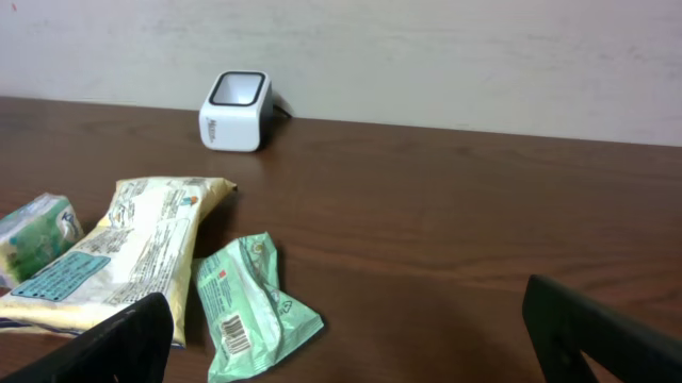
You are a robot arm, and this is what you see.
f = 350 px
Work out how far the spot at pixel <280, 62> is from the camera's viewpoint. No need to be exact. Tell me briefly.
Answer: Somewhere near 56 cm.
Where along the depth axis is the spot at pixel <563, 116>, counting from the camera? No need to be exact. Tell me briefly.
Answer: 52 cm, roughly.
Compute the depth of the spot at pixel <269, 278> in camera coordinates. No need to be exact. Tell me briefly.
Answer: Estimated at 27 cm.
